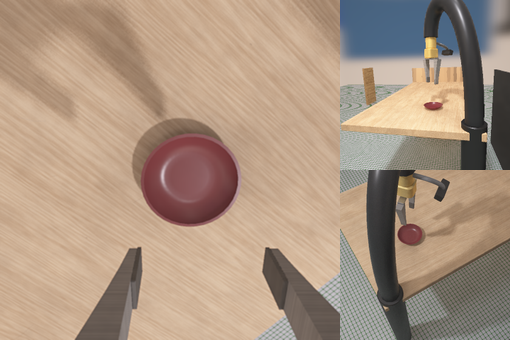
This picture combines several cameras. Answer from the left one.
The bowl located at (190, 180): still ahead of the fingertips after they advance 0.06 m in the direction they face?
Yes.

